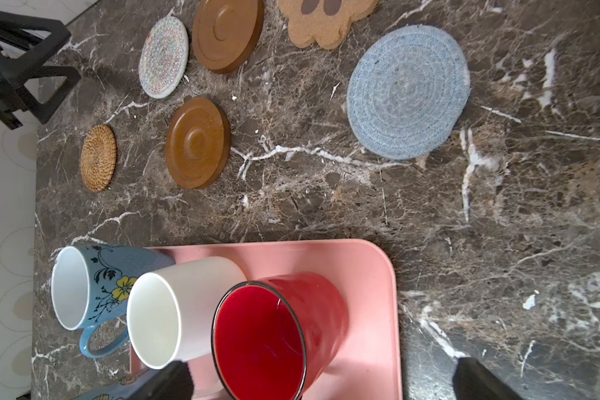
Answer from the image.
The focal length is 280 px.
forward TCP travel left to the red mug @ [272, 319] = 13.6cm
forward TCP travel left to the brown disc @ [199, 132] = 30.2cm
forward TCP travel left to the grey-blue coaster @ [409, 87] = 19.7cm
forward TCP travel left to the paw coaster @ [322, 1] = 28.2cm
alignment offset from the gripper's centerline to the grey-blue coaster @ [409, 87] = right: 7.8cm / up: 7.5cm
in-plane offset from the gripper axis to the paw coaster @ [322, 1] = right: 0.3cm / up: 14.5cm
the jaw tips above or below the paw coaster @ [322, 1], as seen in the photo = below
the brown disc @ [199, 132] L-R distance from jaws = left: 15.5cm
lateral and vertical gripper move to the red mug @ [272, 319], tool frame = left: 4.6cm / down: 11.5cm
